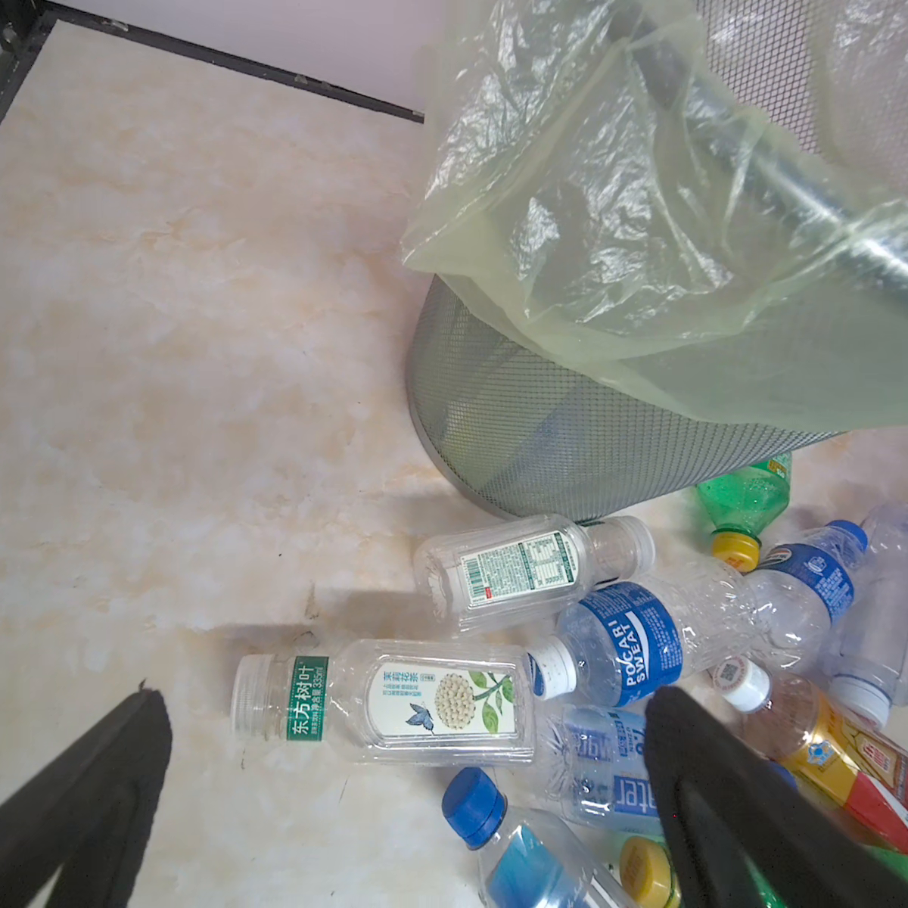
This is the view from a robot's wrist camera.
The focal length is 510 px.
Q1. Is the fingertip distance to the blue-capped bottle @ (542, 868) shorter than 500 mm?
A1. yes

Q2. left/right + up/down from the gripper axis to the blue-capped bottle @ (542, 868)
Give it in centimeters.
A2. Move the gripper 7.3 cm right and 21.2 cm down.

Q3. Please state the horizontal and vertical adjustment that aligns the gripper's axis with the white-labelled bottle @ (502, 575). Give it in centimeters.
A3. Shift 6.3 cm right and 11.9 cm down.

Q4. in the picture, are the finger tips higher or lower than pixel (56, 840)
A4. The finger tips are higher in the picture.

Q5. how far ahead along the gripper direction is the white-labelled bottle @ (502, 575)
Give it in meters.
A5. 0.173 m more.

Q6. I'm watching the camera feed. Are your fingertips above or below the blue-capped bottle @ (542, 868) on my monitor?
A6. The fingertips appear above the blue-capped bottle @ (542, 868) in the photo.

